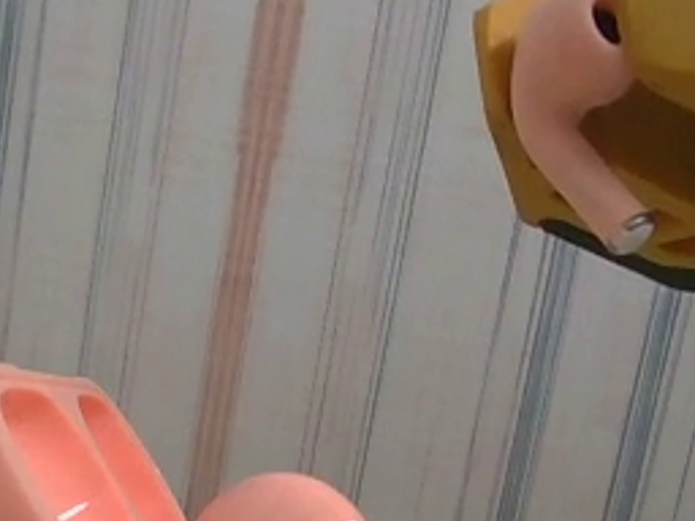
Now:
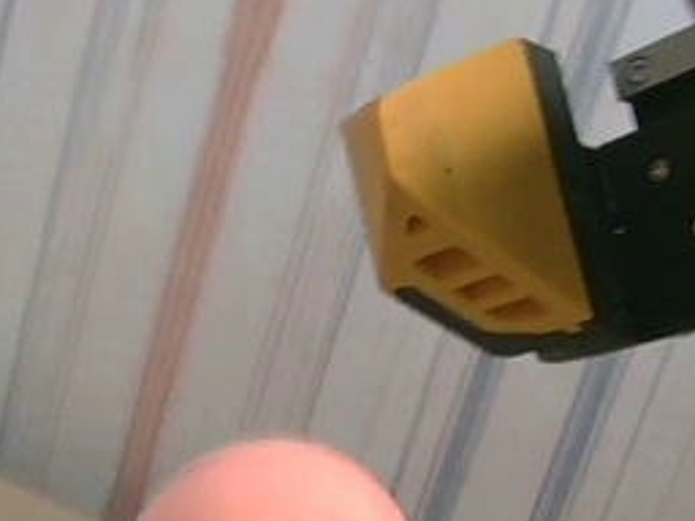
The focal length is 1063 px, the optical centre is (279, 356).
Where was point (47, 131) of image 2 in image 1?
[77, 245]
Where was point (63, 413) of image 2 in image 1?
hidden
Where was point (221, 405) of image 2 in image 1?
hidden
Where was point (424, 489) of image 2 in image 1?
out of view
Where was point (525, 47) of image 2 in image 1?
moved
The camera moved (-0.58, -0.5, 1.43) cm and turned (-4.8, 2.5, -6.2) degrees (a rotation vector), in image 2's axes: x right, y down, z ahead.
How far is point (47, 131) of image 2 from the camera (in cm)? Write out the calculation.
Match in image 1: (77, 245)
Lens distortion: small
Without the rotation = (77, 245) rotated by (4.8, -2.5, 6.2) degrees = (44, 128)
Shift in x = 44 - 47 = -3 px, too small to triangulate
Depth by eye ~ 79.6 cm
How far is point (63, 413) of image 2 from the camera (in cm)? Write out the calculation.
Match in image 1: hidden, so can't triangulate
Depth by eye ~ 82.5 cm
